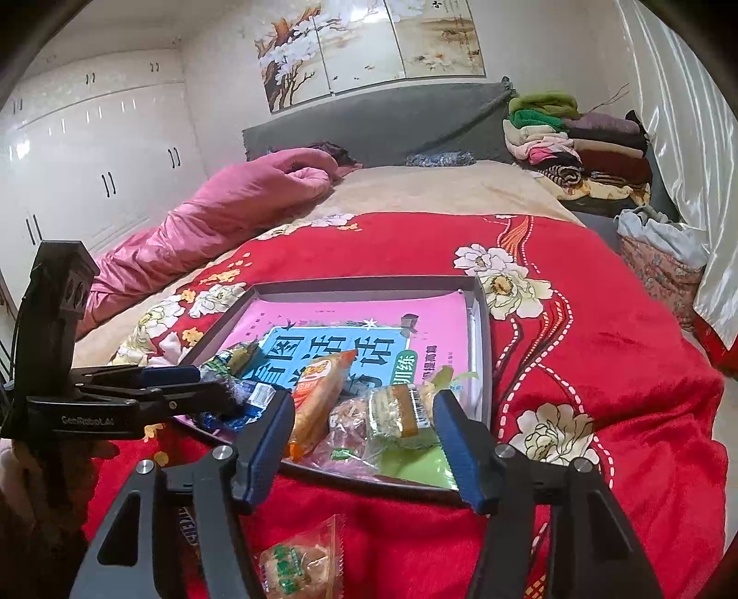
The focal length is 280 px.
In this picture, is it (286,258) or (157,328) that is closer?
(157,328)

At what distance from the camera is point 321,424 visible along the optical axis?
181mm

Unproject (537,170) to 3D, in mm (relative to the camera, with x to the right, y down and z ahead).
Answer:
(927, -823, 1157)

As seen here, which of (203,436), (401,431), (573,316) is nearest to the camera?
(401,431)

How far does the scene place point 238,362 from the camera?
0.27m

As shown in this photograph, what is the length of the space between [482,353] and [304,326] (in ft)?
0.66

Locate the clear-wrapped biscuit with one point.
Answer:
(300, 560)

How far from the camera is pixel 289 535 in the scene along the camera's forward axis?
144 millimetres

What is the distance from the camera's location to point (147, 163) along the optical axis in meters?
1.66

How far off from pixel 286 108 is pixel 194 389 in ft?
8.51

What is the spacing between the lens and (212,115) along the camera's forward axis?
1.93 meters

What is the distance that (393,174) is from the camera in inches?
51.85

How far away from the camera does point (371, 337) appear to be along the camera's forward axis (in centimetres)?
28.7

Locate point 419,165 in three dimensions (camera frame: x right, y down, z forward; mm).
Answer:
(338, -992, 1565)

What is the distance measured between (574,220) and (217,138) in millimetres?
2962

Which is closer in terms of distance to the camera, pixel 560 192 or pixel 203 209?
pixel 203 209

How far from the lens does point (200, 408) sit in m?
0.15

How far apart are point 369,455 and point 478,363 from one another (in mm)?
120
